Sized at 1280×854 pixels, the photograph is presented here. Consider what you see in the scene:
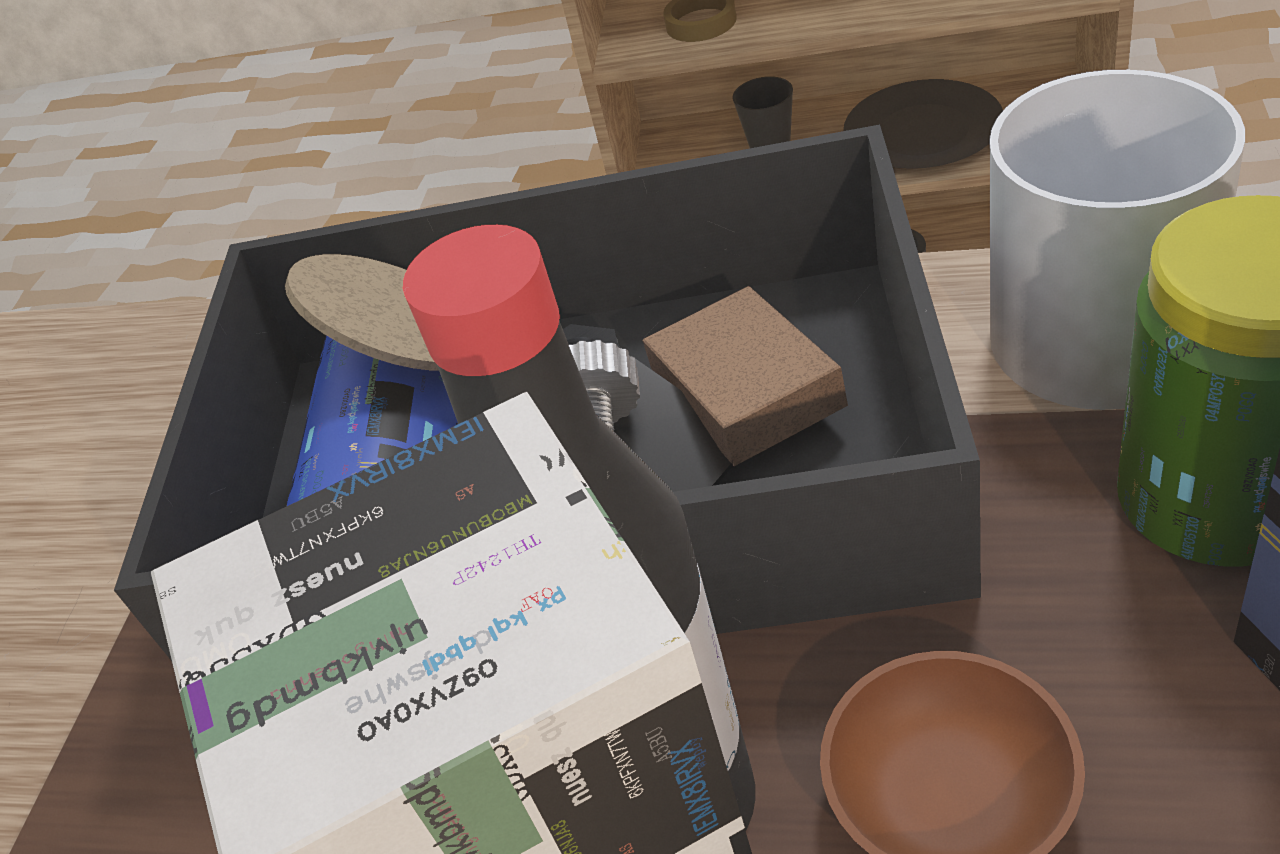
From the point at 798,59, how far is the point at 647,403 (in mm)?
1523

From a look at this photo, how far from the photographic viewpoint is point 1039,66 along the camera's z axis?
1900 millimetres

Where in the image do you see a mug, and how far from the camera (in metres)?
[1089,247], 0.455 metres

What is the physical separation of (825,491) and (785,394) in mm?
88

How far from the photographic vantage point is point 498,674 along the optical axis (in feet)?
0.625

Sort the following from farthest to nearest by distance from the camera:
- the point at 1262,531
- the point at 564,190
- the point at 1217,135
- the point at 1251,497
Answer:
the point at 564,190 → the point at 1217,135 → the point at 1251,497 → the point at 1262,531

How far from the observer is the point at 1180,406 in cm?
39.9

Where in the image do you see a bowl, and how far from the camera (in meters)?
[951, 759], 0.411 meters

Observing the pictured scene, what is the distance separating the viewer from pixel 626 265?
588 mm

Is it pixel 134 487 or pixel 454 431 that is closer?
pixel 454 431

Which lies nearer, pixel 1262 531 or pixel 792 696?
pixel 1262 531

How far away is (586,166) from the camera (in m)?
2.421

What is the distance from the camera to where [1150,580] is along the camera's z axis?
0.448 m

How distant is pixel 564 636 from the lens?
0.633 ft

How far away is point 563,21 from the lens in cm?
285.2

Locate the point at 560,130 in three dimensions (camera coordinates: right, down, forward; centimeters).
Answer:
(-16.0, -59.8, 253.0)

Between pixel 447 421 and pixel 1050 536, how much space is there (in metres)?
0.239

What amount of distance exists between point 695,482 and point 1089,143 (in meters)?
0.216

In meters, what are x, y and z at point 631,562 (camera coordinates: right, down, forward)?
(-0.001, 0.022, 0.200)
